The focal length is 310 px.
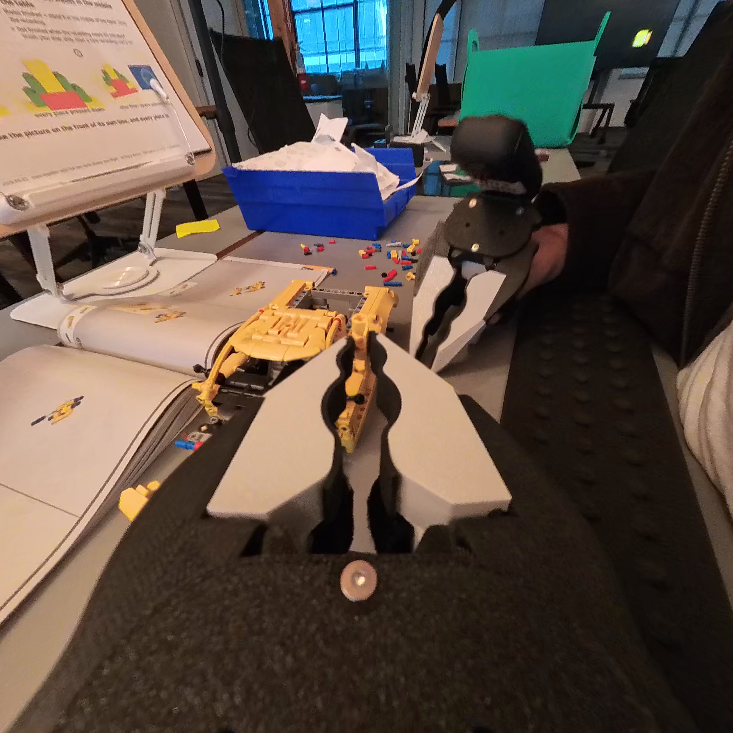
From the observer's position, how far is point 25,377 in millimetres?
261

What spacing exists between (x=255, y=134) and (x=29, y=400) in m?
1.224

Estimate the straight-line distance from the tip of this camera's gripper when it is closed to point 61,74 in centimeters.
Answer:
43.1

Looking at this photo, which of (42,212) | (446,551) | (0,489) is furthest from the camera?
(42,212)

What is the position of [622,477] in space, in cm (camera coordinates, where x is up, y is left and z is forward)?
(-6.2, -14.4, 17.2)

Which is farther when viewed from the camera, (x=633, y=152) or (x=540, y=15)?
(x=540, y=15)

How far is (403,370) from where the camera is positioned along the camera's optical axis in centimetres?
10.8

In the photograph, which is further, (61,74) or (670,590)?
(61,74)

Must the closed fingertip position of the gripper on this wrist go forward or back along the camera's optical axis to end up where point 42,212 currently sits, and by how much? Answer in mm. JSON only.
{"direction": "forward", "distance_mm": 124}

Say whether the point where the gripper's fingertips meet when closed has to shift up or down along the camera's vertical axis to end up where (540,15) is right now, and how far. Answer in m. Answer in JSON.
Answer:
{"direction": "up", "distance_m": 5.087}

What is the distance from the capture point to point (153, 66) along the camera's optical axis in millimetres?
374

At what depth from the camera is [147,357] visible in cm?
27.9

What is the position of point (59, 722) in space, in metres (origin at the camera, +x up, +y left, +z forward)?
(-0.044, 0.038, 0.038)

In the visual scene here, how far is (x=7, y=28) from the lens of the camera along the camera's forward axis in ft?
0.898

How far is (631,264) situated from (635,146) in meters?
1.102

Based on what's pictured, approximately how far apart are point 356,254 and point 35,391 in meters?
0.396

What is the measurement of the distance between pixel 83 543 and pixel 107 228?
316.1cm

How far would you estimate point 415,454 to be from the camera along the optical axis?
0.077m

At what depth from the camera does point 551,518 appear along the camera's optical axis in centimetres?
6.3

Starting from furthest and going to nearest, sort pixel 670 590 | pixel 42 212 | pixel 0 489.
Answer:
pixel 42 212 → pixel 0 489 → pixel 670 590

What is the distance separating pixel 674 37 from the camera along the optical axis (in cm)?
400.2

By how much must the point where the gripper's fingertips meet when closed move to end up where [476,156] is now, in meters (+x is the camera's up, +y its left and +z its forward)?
(0.118, -0.069, 0.041)

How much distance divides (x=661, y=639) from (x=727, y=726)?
0.91 inches

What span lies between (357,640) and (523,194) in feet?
0.962

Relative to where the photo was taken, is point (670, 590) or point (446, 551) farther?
point (670, 590)

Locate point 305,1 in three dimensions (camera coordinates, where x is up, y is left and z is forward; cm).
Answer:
(589.0, 98.8, 496.1)

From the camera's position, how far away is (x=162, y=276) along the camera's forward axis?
17.65 inches
